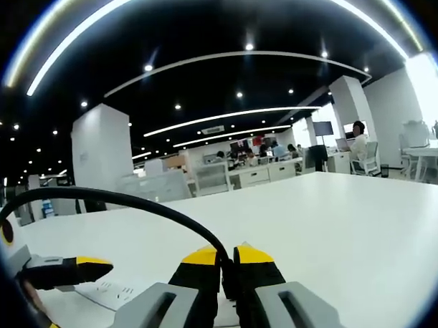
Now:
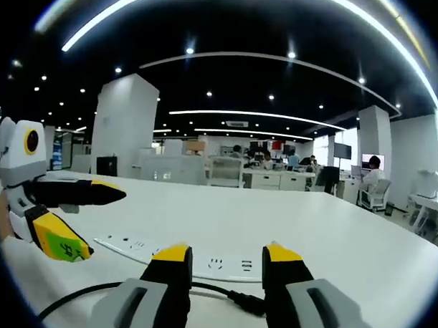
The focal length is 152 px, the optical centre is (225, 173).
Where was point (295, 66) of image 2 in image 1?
[255, 58]
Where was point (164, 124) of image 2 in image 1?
[142, 148]
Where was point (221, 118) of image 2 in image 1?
[196, 128]
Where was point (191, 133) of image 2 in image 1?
[171, 150]
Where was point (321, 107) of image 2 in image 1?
[291, 91]
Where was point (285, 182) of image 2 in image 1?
[274, 173]
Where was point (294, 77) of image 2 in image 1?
[257, 69]
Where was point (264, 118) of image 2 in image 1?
[238, 117]
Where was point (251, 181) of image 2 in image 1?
[240, 181]
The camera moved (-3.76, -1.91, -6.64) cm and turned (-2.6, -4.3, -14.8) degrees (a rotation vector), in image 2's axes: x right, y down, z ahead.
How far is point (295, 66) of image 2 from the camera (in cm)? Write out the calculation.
In image 1: (255, 58)
Lens distortion: too large to triangulate
Depth by eye ≈ 229.2 cm
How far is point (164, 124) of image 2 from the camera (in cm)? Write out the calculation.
In image 1: (142, 148)
Lens distortion: too large to triangulate
Depth by eye ≈ 470.5 cm
